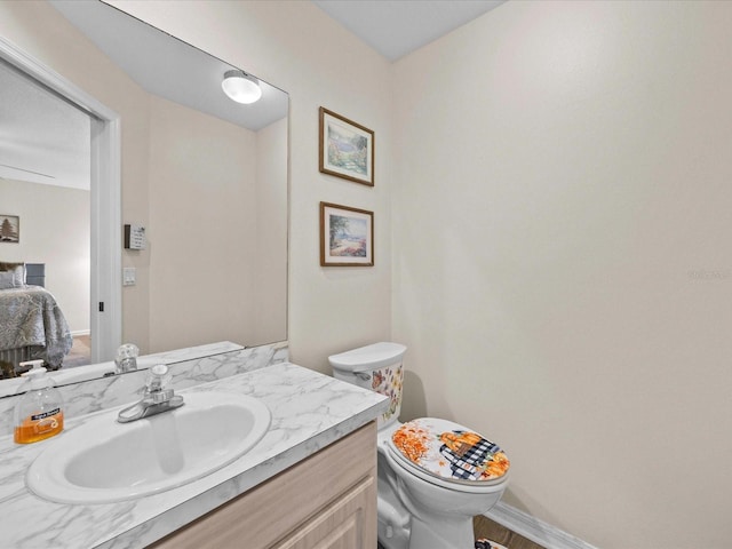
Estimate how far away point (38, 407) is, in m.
0.733
